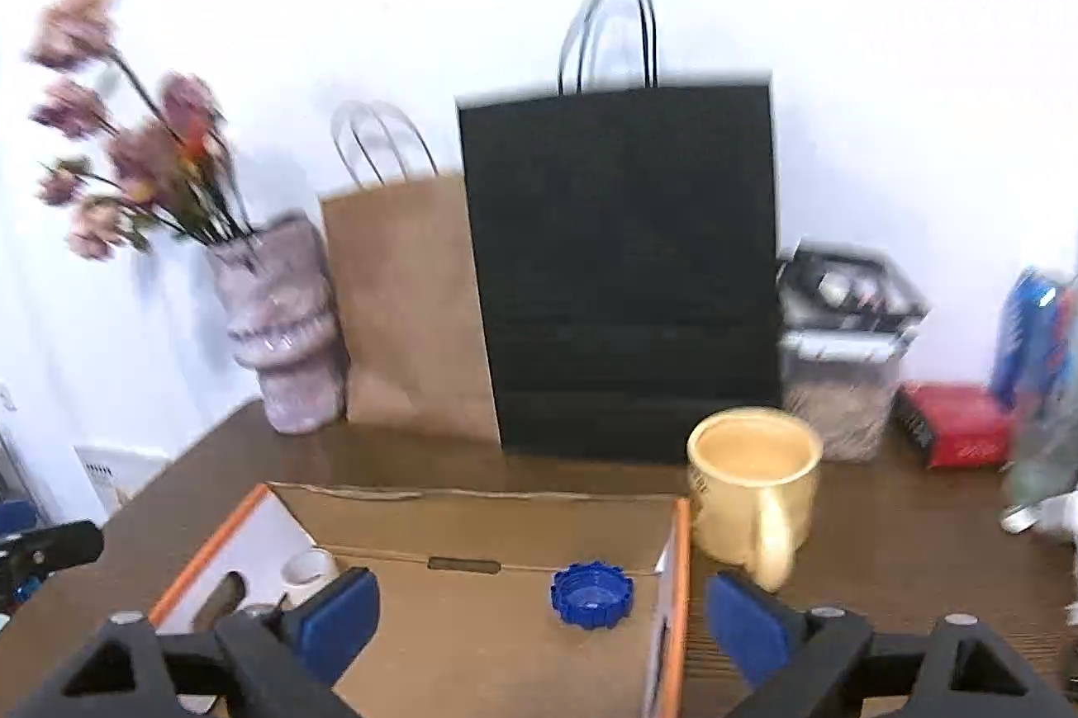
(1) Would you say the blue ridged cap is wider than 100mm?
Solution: No.
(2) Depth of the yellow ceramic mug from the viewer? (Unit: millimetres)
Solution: 455
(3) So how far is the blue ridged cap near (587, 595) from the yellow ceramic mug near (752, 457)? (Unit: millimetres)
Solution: 167
